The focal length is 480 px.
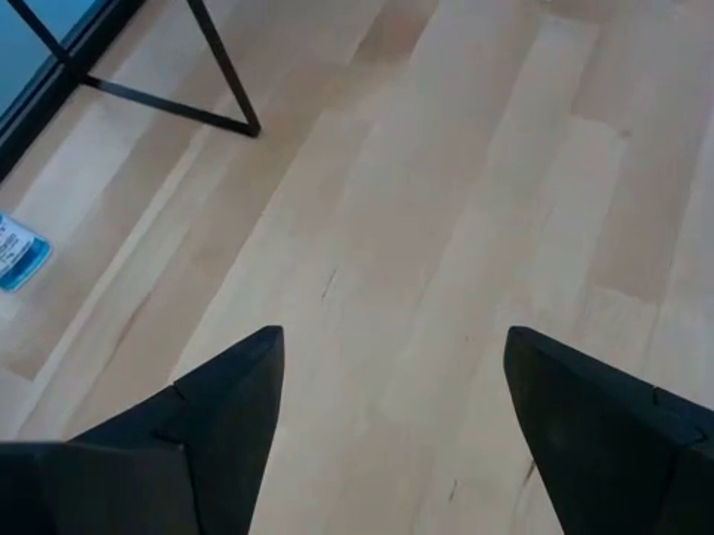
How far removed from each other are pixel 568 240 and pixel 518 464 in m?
0.154

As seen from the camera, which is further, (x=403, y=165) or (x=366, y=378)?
(x=403, y=165)

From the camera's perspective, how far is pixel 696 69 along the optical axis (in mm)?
379

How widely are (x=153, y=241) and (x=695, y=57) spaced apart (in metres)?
0.453

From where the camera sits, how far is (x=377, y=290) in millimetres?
339

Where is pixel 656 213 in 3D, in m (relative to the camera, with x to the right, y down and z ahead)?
(0.209, -0.038, 0.336)

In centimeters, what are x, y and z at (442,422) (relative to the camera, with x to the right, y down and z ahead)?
(5.3, 9.7, 29.9)

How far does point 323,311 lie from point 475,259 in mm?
112

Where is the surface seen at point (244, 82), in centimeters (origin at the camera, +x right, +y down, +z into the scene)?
(-10.1, -16.6, 43.0)

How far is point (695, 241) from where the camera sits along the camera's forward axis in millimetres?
325

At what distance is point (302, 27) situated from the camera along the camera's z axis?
44.8 cm

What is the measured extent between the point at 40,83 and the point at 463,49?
0.381m

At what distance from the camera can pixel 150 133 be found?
420mm

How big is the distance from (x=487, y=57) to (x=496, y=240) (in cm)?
17.2

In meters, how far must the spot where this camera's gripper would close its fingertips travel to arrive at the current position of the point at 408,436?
0.208

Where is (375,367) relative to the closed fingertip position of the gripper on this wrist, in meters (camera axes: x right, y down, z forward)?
(0.004, 0.046, 0.208)

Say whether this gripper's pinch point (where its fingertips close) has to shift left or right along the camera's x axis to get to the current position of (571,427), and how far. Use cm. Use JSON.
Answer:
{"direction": "right", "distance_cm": 2.7}

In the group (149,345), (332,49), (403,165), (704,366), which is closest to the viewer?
(704,366)

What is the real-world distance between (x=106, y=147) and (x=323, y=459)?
0.325 meters

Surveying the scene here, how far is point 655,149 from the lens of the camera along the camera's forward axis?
1.168 feet

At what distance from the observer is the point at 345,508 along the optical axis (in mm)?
287

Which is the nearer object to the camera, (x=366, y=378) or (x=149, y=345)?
(x=366, y=378)

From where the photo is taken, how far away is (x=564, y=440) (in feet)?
0.265

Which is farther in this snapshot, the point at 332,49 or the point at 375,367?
the point at 332,49

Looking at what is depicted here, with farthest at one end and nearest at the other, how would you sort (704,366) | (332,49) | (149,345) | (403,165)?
(332,49) > (403,165) > (149,345) > (704,366)

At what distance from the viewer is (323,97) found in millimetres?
412

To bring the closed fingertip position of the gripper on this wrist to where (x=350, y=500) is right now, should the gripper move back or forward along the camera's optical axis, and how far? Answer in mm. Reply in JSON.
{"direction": "forward", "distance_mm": 179}
